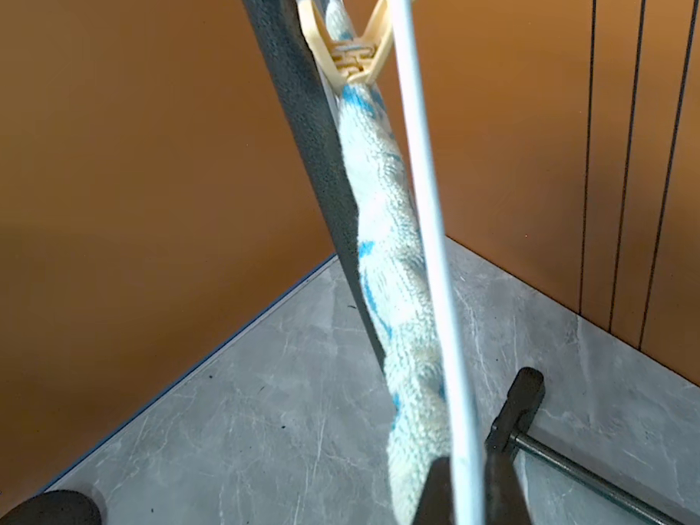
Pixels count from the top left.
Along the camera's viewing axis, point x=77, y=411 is 643 mm out.
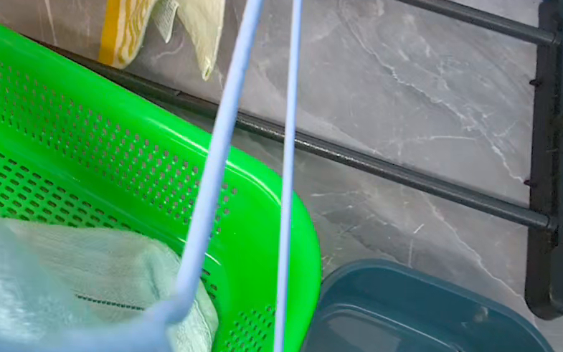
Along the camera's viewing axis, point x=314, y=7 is 500 mm out.
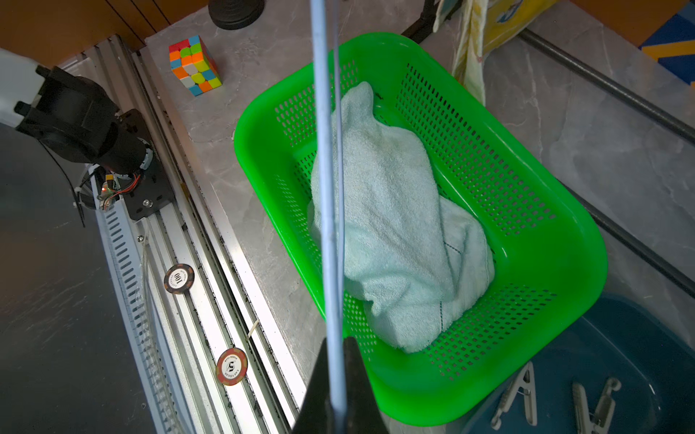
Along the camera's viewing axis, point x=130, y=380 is 320 mm out.
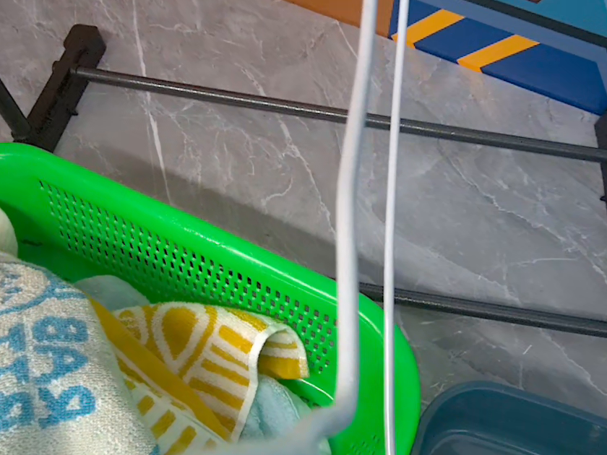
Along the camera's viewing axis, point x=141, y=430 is 236 mm out.
